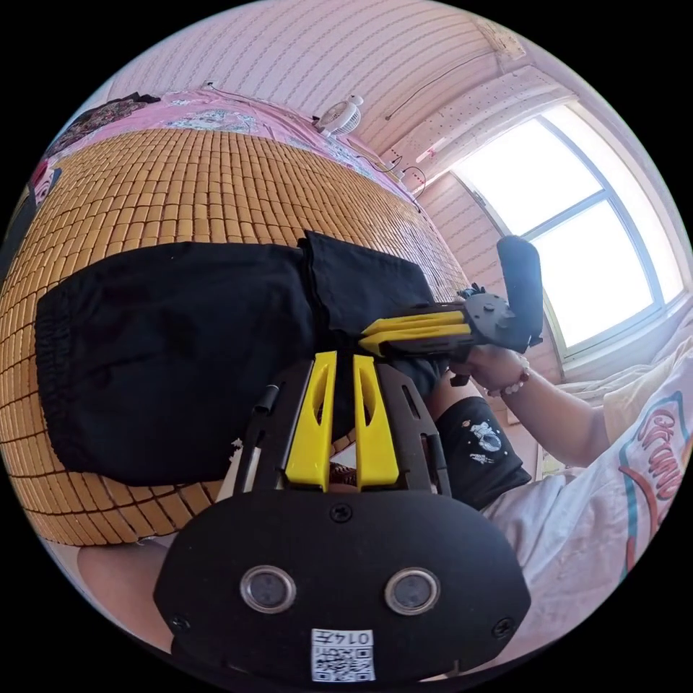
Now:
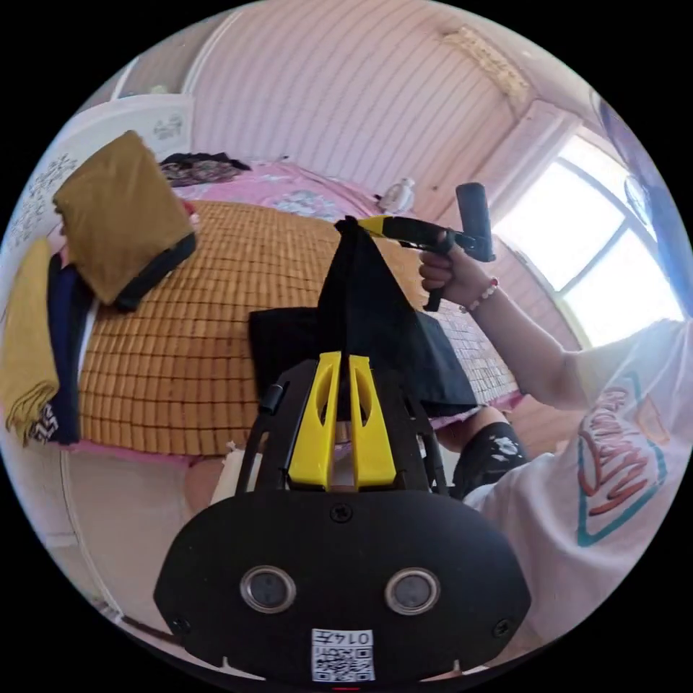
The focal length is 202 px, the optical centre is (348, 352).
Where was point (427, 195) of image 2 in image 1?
[378, 122]
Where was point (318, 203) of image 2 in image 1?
[231, 118]
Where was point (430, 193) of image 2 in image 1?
[382, 120]
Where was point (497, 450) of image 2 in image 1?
[477, 445]
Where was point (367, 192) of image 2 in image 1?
[304, 114]
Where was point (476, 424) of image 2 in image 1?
[443, 400]
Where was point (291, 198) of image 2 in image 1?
[195, 116]
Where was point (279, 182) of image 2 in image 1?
[189, 105]
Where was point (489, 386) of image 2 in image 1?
hidden
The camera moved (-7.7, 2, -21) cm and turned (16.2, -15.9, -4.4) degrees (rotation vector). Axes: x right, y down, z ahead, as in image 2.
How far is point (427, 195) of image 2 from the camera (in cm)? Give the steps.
Same point in image 1: (378, 122)
Lens distortion: too large to triangulate
Depth by eye ≈ 171.6 cm
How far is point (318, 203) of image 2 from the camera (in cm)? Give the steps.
Same point in image 1: (231, 118)
Lens distortion: too large to triangulate
Depth by eye ≈ 88.4 cm
